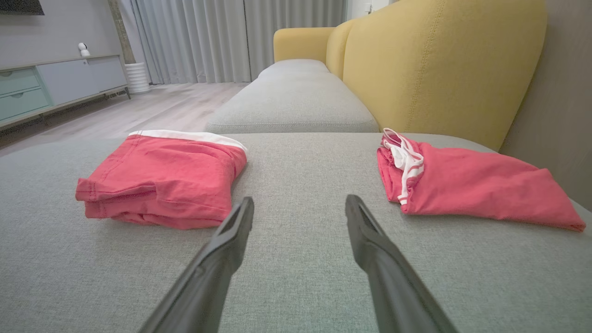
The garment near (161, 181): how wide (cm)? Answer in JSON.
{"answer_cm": 14.6}
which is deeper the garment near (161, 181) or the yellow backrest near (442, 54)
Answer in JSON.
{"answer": "yellow backrest"}
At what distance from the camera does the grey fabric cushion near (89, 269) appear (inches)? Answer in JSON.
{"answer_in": 7.9}
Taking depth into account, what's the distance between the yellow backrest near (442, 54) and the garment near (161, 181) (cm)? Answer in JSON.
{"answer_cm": 63.3}
